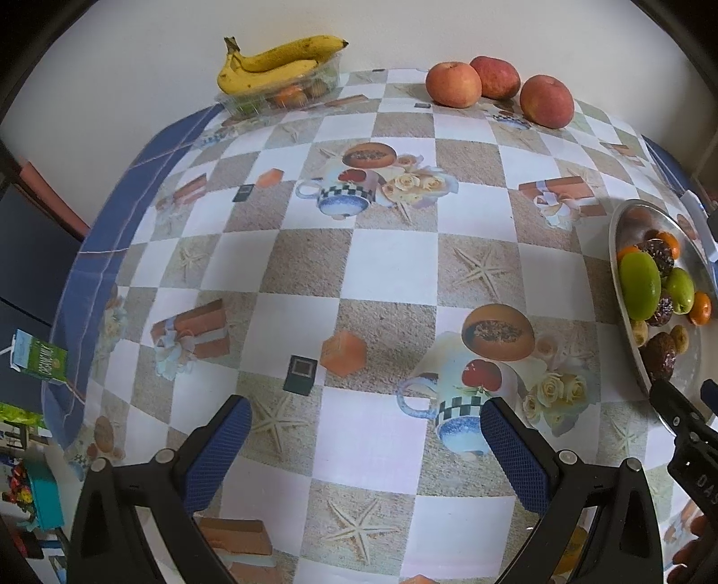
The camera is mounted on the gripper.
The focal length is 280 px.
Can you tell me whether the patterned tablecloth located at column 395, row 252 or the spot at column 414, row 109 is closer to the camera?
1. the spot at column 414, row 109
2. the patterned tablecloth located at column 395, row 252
2
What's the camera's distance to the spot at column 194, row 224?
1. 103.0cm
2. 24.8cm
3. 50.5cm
2
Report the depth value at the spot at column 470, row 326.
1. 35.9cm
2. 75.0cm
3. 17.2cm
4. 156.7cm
3
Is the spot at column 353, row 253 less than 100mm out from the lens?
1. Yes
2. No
2
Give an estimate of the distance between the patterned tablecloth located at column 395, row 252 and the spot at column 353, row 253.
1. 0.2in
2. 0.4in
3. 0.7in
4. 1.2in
4
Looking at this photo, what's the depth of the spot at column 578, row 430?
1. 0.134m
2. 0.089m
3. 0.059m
1
